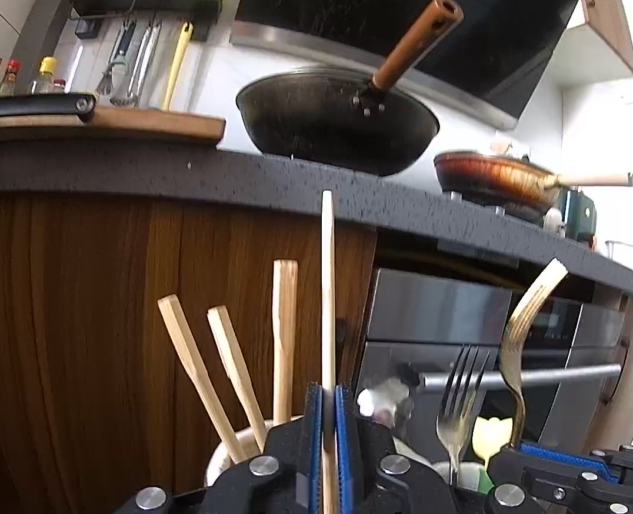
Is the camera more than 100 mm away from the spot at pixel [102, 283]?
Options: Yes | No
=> Yes
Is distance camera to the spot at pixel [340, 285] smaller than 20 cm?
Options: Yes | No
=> No
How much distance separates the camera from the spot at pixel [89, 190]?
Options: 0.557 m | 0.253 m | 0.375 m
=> 0.253 m
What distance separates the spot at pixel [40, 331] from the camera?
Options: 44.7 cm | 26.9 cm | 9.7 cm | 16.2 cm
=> 26.9 cm
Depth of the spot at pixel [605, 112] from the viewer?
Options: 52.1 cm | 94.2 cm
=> 94.2 cm
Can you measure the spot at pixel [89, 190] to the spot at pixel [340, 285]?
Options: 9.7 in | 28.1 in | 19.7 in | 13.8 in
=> 9.7 in
